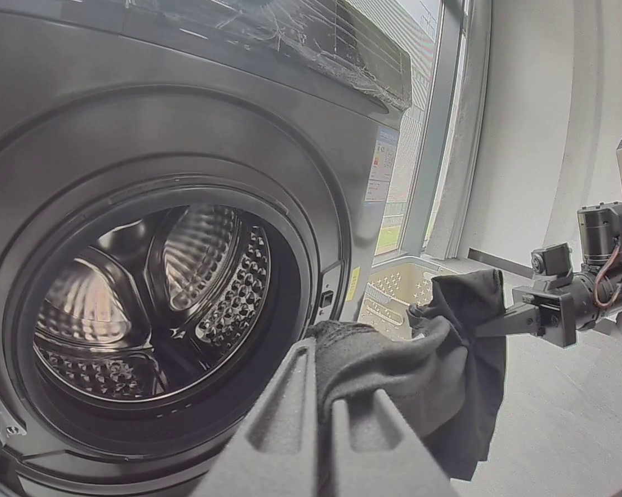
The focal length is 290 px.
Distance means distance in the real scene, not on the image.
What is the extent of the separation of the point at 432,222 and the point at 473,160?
0.58 meters

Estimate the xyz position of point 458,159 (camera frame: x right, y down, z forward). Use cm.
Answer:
(108.2, -61.8, 189.0)

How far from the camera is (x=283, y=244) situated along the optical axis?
1.062 feet

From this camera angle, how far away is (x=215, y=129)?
210 mm

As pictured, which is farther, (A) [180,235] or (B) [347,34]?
(A) [180,235]

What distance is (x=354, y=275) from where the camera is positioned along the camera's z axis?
1.419 feet

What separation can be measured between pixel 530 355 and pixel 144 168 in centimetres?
151.1

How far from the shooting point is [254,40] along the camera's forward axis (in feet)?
0.61

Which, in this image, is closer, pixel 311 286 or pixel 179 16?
pixel 179 16

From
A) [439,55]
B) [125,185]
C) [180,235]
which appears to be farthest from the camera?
[439,55]

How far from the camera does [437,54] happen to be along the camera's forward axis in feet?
5.38

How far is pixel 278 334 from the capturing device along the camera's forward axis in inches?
15.79

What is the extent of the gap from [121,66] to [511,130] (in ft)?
8.11

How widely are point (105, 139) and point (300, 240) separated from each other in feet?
0.73

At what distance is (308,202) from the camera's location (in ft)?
1.05

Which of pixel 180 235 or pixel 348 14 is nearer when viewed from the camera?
pixel 348 14

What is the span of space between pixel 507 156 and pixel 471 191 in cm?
40.4

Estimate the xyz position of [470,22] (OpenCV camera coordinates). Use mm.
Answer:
(1208, -1629, 1539)

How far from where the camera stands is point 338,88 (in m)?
0.27

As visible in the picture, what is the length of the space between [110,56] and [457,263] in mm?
2389

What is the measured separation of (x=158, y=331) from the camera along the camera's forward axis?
57.0cm

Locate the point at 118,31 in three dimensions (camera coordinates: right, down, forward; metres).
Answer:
(-0.122, -0.127, 0.125)

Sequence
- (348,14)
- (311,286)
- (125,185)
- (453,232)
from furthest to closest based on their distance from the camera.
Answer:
(453,232), (311,286), (348,14), (125,185)
